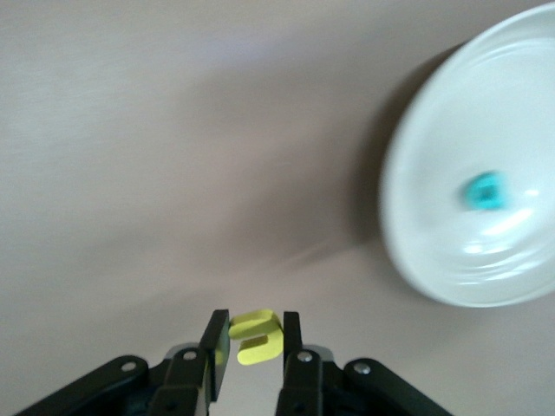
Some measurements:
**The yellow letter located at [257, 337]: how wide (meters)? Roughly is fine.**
0.02 m

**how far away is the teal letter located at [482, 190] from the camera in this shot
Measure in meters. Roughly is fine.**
0.23 m

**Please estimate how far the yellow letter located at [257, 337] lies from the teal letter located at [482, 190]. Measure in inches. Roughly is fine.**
7 in

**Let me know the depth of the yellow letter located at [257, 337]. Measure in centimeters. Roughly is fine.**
14 cm

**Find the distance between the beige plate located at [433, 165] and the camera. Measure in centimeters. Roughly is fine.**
22 cm

